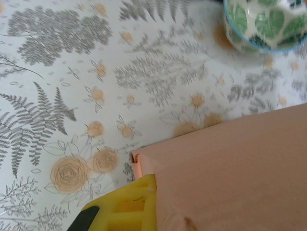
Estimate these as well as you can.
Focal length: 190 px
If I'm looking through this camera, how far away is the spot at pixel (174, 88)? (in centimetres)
It's about 25.6 cm away.
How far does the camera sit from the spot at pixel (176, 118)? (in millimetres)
Maybe 246 mm.
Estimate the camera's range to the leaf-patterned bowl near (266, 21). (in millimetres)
About 288 mm.
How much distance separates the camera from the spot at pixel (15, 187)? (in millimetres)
That's 201 mm.
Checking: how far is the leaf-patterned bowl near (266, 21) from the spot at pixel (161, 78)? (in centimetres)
19.2 cm or so.
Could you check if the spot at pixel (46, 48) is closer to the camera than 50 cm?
yes
